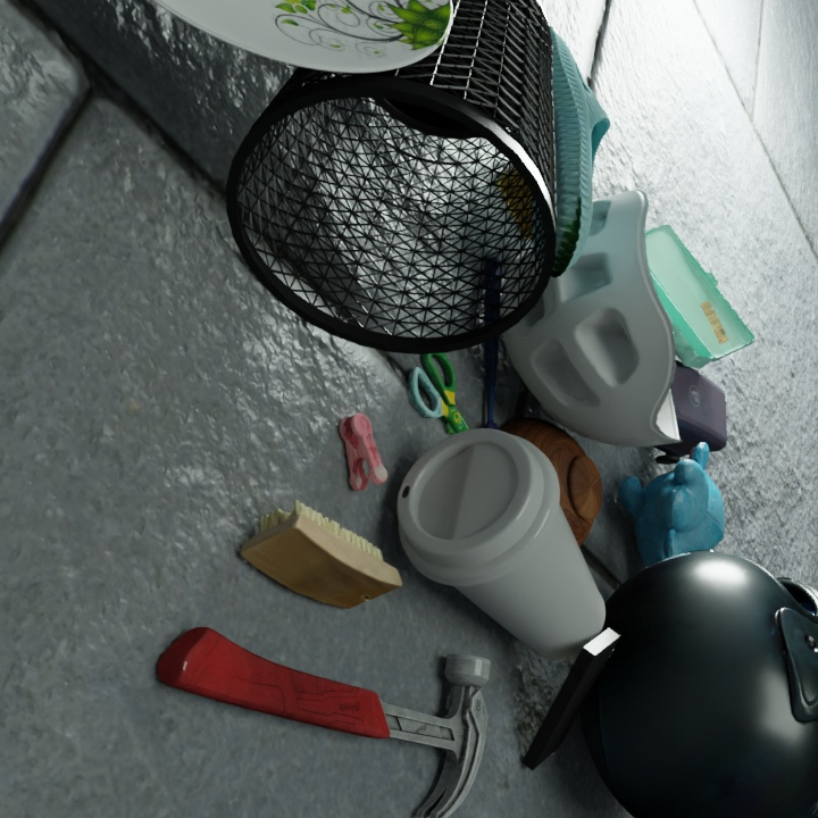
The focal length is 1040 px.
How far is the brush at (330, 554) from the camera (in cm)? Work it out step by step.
Opposite edges: (260, 519), (388, 592)
True span across the view ≈ 10.1 cm
Apparent span = √((388 - 260)² + (592 - 519)²) = 147 px
Distance from the camera = focal length · true span / apparent span = 1040 · 10.1 / 147 = 71.5 cm
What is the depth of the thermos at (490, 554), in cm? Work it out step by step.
Opposite edges: (402, 480), (605, 617)
True span across the view ≈ 20.2 cm
Apparent span = √((605 - 402)² + (617 - 480)²) = 245 px
Distance from the camera = focal length · true span / apparent span = 1040 · 20.2 / 245 = 85.7 cm
